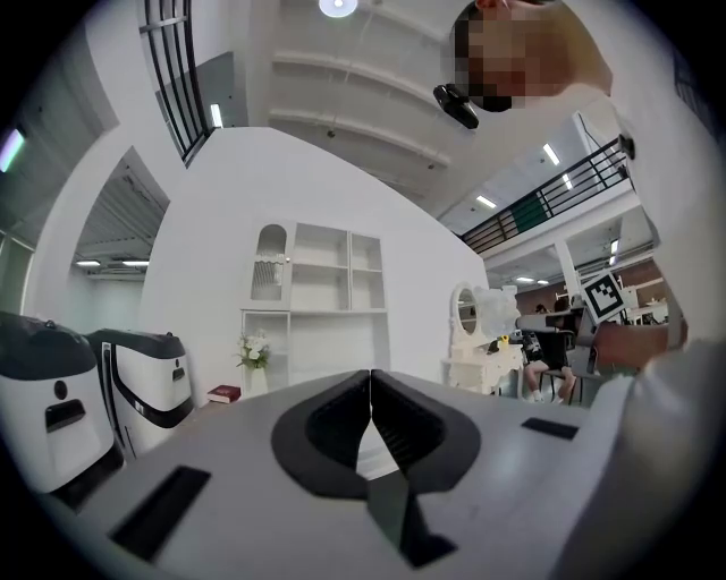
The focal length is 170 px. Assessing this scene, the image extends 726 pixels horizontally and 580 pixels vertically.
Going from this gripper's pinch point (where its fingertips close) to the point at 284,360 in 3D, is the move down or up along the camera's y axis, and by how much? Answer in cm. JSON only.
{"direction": "down", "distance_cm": 47.1}

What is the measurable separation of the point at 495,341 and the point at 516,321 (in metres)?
1.980

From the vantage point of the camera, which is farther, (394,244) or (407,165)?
(407,165)

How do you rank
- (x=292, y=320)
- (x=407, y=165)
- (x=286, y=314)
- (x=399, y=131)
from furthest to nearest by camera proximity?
(x=407, y=165) → (x=399, y=131) → (x=292, y=320) → (x=286, y=314)

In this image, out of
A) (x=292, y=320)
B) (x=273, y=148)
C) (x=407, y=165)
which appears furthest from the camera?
(x=407, y=165)

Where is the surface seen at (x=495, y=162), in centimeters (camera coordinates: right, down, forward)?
(344.2, -338.1, 330.4)

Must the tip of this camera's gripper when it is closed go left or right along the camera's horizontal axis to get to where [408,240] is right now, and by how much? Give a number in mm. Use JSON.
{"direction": "right", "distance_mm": 465}

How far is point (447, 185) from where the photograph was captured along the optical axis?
4.664m

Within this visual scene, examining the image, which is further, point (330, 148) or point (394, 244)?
point (330, 148)

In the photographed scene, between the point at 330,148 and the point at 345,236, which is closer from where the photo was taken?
the point at 345,236

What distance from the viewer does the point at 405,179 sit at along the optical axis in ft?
16.203

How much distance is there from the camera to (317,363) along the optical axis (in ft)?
4.073

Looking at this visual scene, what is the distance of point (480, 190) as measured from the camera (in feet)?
13.551

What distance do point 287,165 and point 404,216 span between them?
4.759 feet

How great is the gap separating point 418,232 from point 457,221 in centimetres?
471.3

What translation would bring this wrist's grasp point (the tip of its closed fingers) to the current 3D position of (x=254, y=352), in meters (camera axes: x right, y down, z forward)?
(-0.465, 0.212, 0.496)

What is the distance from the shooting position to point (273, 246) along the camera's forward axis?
1.044 meters

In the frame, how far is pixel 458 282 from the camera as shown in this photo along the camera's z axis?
1.991 meters

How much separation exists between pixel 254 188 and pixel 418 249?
5.961ft

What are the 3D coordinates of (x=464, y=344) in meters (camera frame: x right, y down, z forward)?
(1.055, 0.608, 1.645)

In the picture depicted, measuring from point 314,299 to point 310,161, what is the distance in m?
1.618

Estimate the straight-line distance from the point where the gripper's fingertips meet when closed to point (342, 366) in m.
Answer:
1.342

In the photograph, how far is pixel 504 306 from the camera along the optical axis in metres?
0.281

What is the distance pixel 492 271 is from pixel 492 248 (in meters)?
0.728

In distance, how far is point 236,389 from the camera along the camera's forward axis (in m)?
0.927

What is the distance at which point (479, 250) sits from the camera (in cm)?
395.0

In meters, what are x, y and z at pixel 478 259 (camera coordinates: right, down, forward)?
(1.690, -0.433, 2.306)
